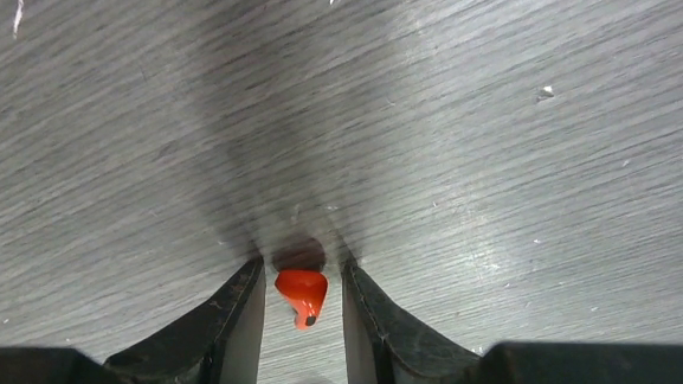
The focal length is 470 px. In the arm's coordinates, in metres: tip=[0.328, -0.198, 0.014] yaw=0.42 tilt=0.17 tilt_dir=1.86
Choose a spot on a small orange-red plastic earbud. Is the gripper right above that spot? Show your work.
Small orange-red plastic earbud: pixel (303, 289)
Going straight down, the gripper lands at: (301, 270)
Offset right in the image ~ 0.001 m
Offset up in the image ~ 0.000 m
Image right, in the arm's axes = (cos(yaw), sin(yaw)) = (cos(0.42), sin(0.42)) = (0.913, 0.408)
Image up, in the arm's axes = (-sin(yaw), cos(yaw)) = (-0.408, 0.913)
Move = offset right * image right + offset up * image up = 0.001 * (0.913, 0.408) + 0.000 * (-0.408, 0.913) = (0.001, 0.000) m
Goal = tip + move = (0.328, -0.198) + (0.001, 0.000) = (0.329, -0.198) m
Length of the move = sqrt(0.001**2 + 0.000**2) = 0.001 m
Lined up (within 0.02 m)? 0.001 < 0.02, so yes
